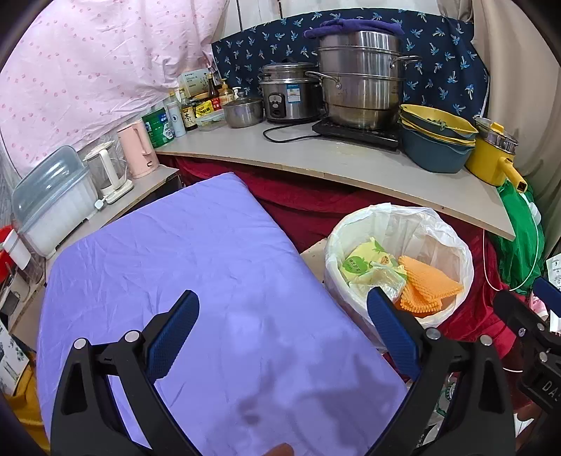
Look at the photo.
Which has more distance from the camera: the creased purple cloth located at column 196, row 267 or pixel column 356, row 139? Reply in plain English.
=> My answer is pixel column 356, row 139.
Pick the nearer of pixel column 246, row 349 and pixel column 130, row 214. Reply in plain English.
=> Should be pixel column 246, row 349.
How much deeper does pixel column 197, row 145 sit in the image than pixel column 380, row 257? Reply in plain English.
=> Close to 17.1 inches.
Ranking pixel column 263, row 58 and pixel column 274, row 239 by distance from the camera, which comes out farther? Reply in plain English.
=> Pixel column 263, row 58 is farther.
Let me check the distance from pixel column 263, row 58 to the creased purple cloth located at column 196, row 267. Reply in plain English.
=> 43.3 inches
